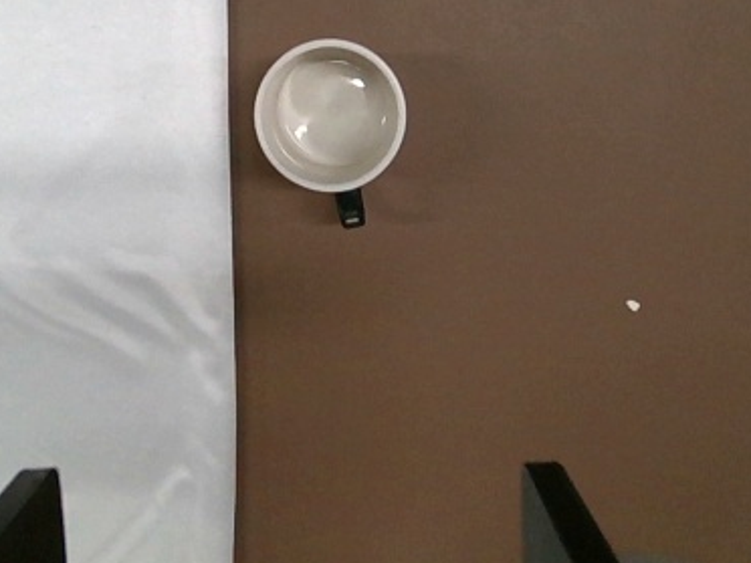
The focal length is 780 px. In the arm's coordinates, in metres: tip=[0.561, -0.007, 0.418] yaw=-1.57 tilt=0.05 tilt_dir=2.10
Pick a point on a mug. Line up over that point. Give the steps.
Mug: pixel (330, 99)
Spot straight below the gripper: (349, 198)
Error right in the picture ≈ -0.013 m
Error up in the picture ≈ 0.069 m
Picture right, in the arm's axes = (cos(yaw), sin(yaw)) = (cos(-1.57), sin(-1.57)) = (0.001, -1.000)
Picture up, in the arm's axes = (-sin(yaw), cos(yaw)) = (1.000, 0.001)
Move = error right * picture right + error up * picture up = -0.013 * (0.001, -1.000) + 0.069 * (1.000, 0.001) = (0.069, 0.013) m
Goal = tip + move = (0.561, -0.007) + (0.069, 0.013) = (0.630, 0.006) m
Distance to move = sqrt(0.069^2 + 0.013^2) = 0.070 m
Lined up to begin with (within 0.02 m)? 0.070 >= 0.02, so no
